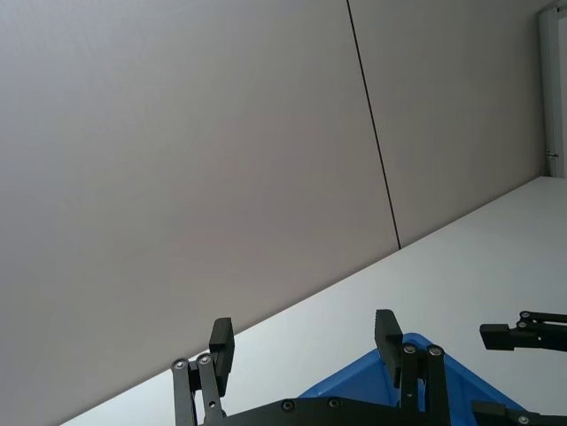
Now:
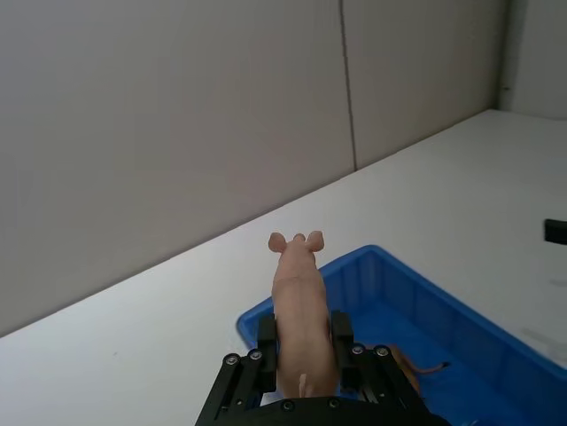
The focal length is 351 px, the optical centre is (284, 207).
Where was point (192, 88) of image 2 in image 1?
[235, 182]
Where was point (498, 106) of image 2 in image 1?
[550, 173]
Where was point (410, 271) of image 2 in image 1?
[455, 362]
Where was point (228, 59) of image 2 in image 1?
[266, 154]
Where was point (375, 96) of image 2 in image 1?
[412, 174]
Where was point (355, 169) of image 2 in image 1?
[399, 247]
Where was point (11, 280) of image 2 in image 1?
[70, 364]
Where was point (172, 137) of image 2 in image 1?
[217, 226]
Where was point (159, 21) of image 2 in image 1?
[206, 129]
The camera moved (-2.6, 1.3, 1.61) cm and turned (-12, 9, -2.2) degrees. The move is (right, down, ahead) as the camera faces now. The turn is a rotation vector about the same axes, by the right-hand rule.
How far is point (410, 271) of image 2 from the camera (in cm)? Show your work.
In image 1: (455, 362)
Lens distortion: small
Without the rotation = (455, 362) rotated by (12, -9, 2.2) degrees = (379, 279)
Shift in x = 379 - 410 = -31 px
Pixels from centre = 379 - 284 = 95 px
Depth = (focal length × move right - pixels from centre × move ahead) / shift = (351 × (-2.6) - 95 × 1.61) / (-31) = (-912.6 - 152.95) / (-31) = -1065.55 / (-31) = 34.4 cm
